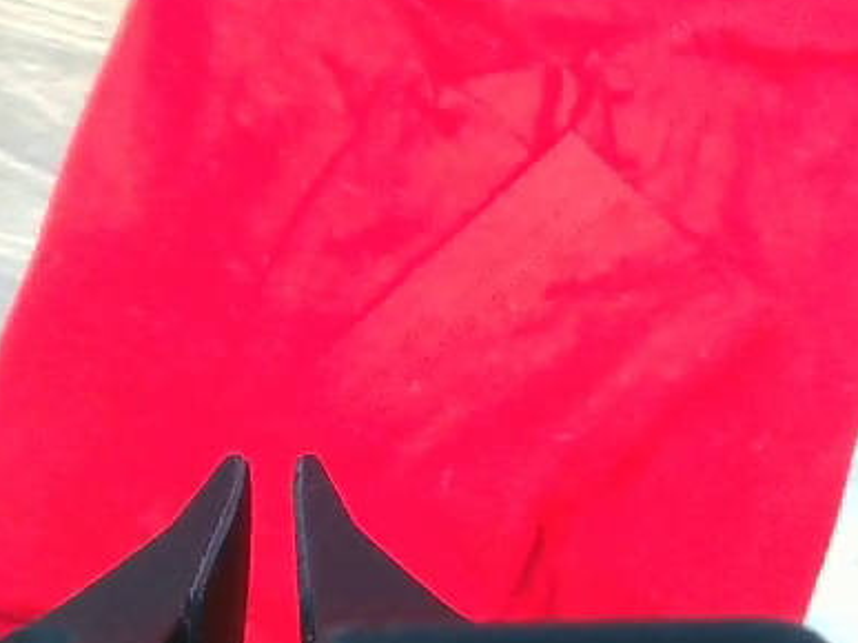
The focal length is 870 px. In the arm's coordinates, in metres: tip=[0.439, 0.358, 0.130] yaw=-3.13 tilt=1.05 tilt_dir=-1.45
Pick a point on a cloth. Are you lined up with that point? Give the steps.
Cloth: at (502, 200)
Spot straight below the gripper: (353, 490)
Gap right in the picture ~ 0.045 m
Gap up in the picture ~ 0.081 m
Picture right, in the arm's axes = (cos(yaw), sin(yaw)) = (cos(-3.13), sin(-3.13)) = (-1.000, -0.012)
Picture up, in the arm's axes = (-sin(yaw), cos(yaw)) = (0.012, -1.000)
Move = gap right * picture right + gap up * picture up = 0.045 * (-1.000, -0.012) + 0.081 * (0.012, -1.000) = (-0.044, -0.082) m
Target = tip + move = (0.439, 0.358) + (-0.044, -0.082) = (0.395, 0.276) m
Length of the move = sqrt((-0.044)**2 + (-0.082)**2) = 0.093 m
Lined up (within 0.02 m)? 0.093 >= 0.02, so no
